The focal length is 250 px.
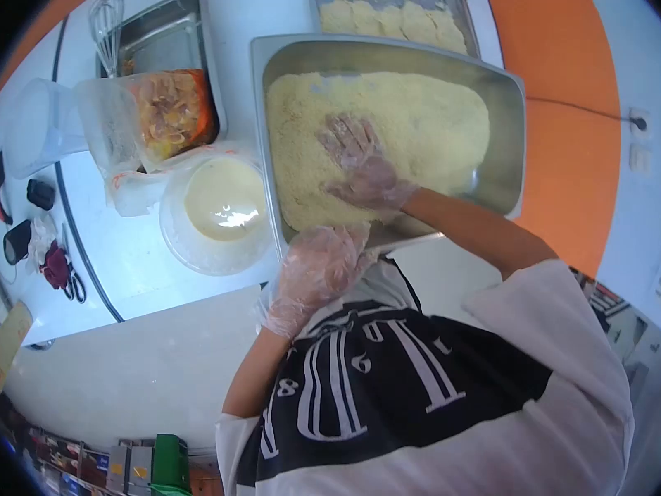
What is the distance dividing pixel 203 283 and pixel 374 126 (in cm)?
45.2

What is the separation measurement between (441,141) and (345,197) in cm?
23.2

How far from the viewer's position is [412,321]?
1.028 ft

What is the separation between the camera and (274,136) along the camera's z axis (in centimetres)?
37.4

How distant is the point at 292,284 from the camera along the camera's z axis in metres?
0.327

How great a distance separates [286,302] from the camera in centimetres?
32.9

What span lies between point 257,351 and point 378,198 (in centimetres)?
31.6

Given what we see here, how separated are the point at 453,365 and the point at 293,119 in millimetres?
409

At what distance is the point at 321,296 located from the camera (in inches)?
13.10

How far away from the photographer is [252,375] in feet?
1.051

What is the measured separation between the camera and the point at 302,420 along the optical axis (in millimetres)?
202

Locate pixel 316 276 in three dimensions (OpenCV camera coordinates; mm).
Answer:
(-18, 35, 318)

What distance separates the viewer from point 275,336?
1.073 feet

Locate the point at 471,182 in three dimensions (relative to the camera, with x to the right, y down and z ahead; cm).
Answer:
(34.6, -16.3, 54.0)

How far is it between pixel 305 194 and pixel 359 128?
0.151 meters

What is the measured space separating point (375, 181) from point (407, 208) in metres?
0.073

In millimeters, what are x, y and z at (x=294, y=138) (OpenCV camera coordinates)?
(-61, -179, 385)

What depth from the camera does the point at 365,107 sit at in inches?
16.15
